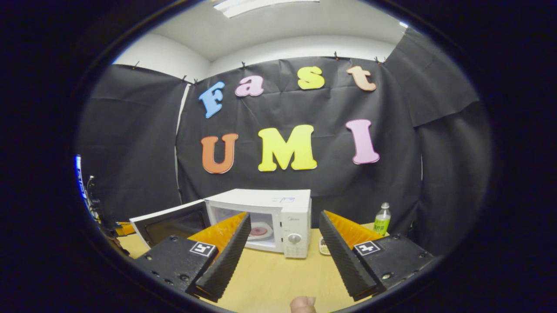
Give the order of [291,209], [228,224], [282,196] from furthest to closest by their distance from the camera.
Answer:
[282,196], [291,209], [228,224]

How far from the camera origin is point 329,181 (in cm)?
75.4

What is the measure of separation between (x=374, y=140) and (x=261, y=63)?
1.103 meters

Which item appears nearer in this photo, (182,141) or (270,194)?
(270,194)

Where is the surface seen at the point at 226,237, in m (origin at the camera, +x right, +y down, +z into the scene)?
(-0.041, 0.069, 0.087)

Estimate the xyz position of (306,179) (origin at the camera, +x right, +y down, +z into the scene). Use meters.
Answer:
(0.154, 0.133, 0.788)

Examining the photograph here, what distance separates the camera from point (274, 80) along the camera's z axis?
872 millimetres

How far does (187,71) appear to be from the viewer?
107.3 centimetres

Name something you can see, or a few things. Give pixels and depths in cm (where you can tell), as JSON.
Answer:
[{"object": "green bottle", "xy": [381, 223], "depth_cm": 41.5}, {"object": "white microwave", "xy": [278, 204], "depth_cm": 47.3}, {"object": "small dish", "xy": [323, 247]}, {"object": "wooden table", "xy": [278, 278]}]

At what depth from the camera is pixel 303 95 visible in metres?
0.823

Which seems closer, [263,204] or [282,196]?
[263,204]

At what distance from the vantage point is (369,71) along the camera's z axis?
0.711 metres

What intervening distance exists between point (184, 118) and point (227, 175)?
0.776 m

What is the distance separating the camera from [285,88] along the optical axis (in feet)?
2.799

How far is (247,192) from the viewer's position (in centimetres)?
68.6

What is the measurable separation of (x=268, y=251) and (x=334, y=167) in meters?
0.602

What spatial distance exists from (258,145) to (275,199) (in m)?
0.457

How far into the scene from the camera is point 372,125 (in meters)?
0.708
